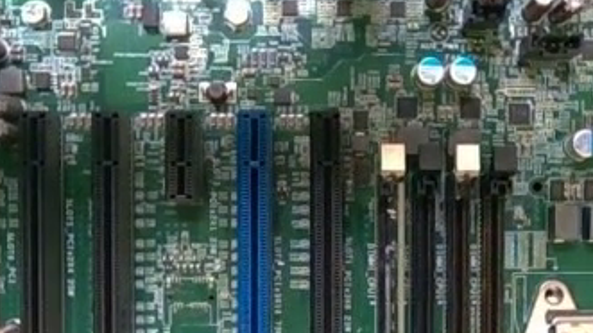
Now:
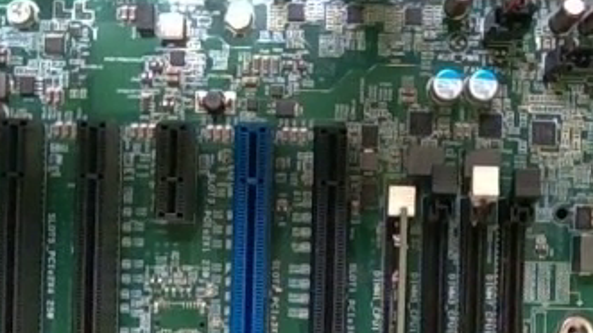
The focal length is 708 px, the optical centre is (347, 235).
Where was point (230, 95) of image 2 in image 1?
[231, 86]
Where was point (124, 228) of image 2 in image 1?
[137, 210]
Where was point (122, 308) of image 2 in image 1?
[137, 284]
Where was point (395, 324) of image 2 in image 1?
[392, 291]
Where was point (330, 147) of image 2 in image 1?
[325, 131]
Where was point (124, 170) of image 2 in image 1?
[135, 157]
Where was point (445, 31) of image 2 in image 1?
[426, 22]
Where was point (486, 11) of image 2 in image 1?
[464, 3]
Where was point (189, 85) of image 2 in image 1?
[193, 77]
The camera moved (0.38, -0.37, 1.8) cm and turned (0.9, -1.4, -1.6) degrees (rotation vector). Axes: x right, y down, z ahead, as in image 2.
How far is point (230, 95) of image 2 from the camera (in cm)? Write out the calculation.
Match in image 1: (231, 86)
Lens distortion: small
Corrected for the turn = (231, 86) rotated by (-0.9, 1.4, 1.6) degrees = (253, 95)
Disparity in x = 253 - 230 = 23 px
Pixels from centre = 253 - 347 = -94 px
Depth = (focal length * move right - pixels from centre * move ahead) / disparity = (708 * 0.38 - (-94) * 1.8) / 23 = (269.04 - (-169.2)) / 23 = 438.24 / 23 = 19.1 cm
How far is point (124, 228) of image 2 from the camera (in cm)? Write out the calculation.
Match in image 1: (137, 210)
Lens distortion: small
Corrected for the turn = (137, 210) rotated by (-0.9, 1.4, 1.6) degrees = (156, 216)
Disparity in x = 156 - 124 = 32 px
Pixels from centre = 156 - 347 = -191 px
Depth = (focal length * move right - pixels from centre * move ahead) / disparity = (708 * 0.38 - (-191) * 1.8) / 32 = (269.04 - (-343.8)) / 32 = 612.84 / 32 = 19.2 cm
